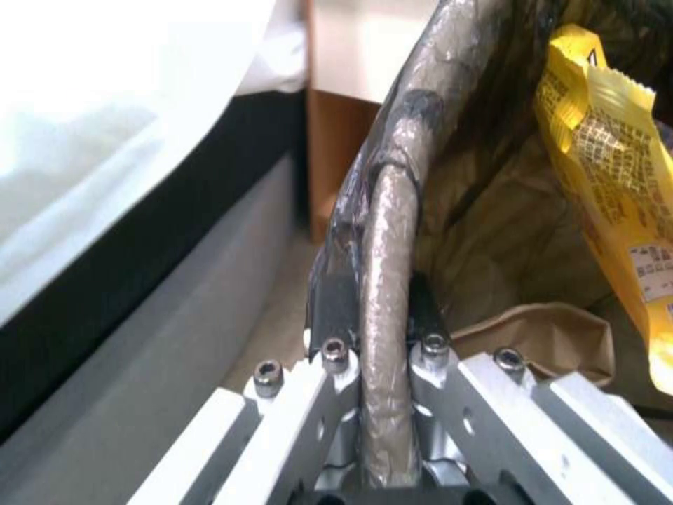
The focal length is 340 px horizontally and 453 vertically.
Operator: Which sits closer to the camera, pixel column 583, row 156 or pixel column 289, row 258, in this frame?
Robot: pixel column 583, row 156
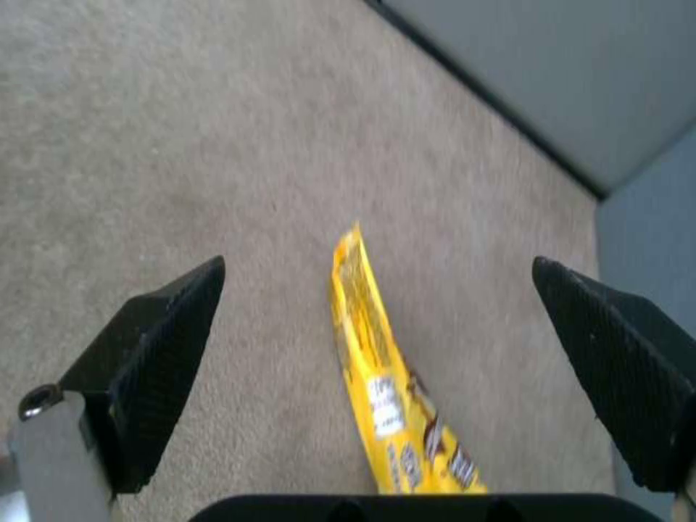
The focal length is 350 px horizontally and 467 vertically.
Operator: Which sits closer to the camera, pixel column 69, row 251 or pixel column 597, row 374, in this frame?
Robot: pixel column 597, row 374
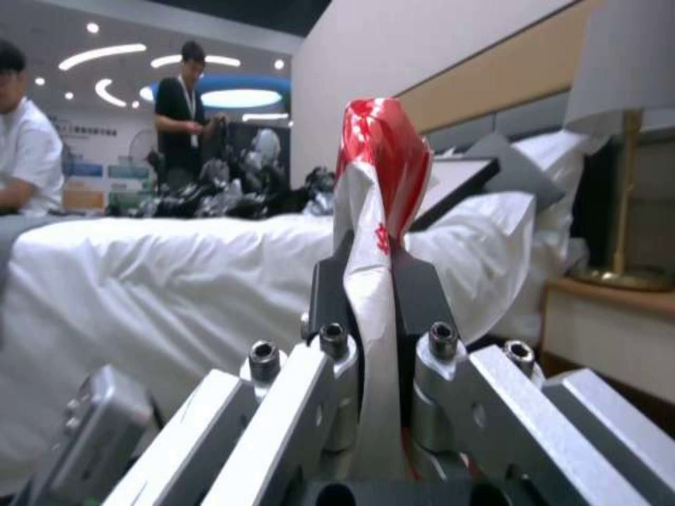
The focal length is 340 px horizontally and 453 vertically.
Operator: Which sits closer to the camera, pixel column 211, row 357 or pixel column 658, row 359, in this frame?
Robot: pixel column 211, row 357
